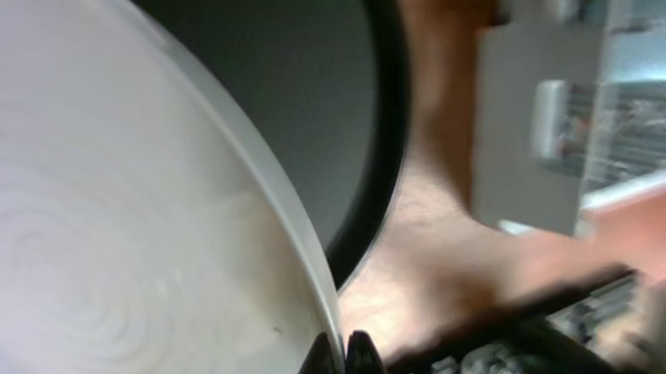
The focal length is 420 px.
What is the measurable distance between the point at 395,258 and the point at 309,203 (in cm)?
9.7

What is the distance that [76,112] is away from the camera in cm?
10.2

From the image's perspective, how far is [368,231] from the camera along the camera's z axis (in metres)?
0.324

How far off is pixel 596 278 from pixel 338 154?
38.2 centimetres

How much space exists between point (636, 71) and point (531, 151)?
10.1cm

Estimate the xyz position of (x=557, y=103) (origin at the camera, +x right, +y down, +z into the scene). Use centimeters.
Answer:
(16.2, -6.0, 30.1)

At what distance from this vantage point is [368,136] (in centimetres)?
31.3

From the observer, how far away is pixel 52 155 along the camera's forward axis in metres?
0.109

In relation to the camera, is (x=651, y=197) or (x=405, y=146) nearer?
(x=405, y=146)

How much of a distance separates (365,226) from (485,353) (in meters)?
0.208

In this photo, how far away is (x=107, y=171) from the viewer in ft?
0.349

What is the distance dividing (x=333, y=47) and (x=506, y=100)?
14.4 cm

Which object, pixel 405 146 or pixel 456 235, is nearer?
pixel 405 146

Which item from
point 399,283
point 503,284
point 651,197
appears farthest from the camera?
point 651,197

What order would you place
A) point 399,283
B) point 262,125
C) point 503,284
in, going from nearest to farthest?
point 262,125, point 399,283, point 503,284

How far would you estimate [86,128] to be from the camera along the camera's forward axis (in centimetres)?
10.3

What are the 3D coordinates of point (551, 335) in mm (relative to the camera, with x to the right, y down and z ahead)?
(232, 157, 431)

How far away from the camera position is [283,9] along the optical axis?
266mm

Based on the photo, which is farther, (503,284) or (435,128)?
(503,284)

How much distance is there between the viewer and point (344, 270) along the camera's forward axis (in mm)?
320

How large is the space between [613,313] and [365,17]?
1.533 feet

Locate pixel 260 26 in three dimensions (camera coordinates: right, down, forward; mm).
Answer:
(-44, -98, 263)

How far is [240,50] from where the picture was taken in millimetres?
262
